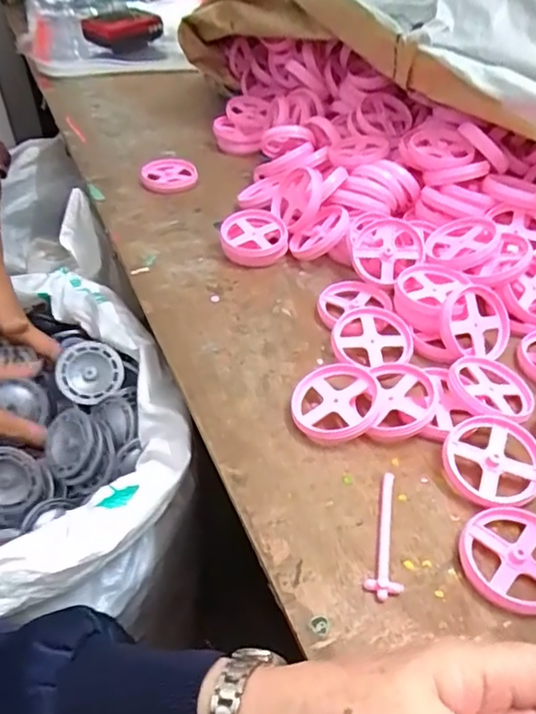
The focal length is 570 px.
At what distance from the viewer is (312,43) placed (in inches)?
28.20

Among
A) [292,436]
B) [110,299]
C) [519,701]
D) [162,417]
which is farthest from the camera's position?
[110,299]

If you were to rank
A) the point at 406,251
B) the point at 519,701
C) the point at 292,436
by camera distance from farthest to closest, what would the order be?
1. the point at 406,251
2. the point at 292,436
3. the point at 519,701

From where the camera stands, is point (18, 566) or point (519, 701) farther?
point (18, 566)

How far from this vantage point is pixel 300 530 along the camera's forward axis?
34.2 centimetres

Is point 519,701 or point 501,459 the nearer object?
point 519,701

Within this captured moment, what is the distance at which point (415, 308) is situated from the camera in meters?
0.476

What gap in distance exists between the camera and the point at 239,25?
0.776 metres

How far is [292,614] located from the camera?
0.995 ft

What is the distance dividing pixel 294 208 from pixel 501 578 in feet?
1.306

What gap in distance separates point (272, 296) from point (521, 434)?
0.795ft

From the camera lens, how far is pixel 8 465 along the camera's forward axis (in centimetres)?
46.8

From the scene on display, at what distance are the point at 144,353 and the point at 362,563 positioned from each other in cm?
27.3

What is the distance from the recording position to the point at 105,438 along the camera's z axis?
1.549ft

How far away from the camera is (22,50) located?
1099 millimetres

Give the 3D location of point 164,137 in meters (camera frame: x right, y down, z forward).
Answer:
(-0.142, -0.301, 0.806)

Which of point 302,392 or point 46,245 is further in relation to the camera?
point 46,245

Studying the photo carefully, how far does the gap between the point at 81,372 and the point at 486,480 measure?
0.353 metres

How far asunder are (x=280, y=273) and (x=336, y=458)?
0.227 metres

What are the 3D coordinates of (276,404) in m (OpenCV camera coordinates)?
(0.006, 0.036, 0.420)

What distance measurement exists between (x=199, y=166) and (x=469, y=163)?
35.3 centimetres

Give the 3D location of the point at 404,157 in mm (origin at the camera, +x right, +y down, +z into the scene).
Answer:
(140, -204, 595)

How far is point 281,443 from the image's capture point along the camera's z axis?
0.396 m
